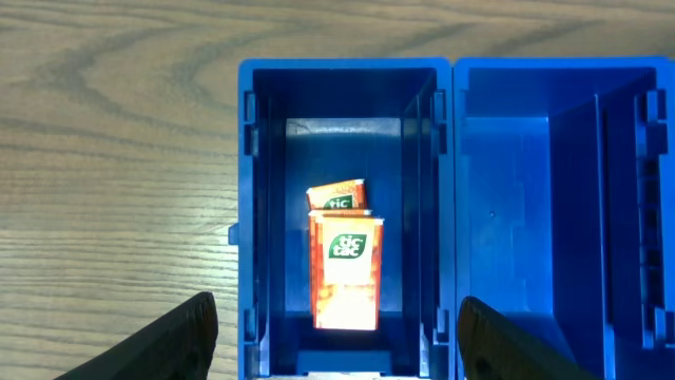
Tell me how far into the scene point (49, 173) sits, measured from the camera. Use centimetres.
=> The camera is 24.1 centimetres from point (49, 173).
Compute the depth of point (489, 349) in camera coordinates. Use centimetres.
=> Maybe 6.6 centimetres.
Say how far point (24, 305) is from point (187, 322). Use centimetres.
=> Around 24.5 centimetres, point to point.
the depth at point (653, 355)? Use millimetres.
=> Estimated at 161 millimetres.
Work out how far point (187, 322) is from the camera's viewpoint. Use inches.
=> 3.1 inches from the camera.
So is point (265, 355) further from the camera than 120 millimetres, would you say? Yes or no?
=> Yes
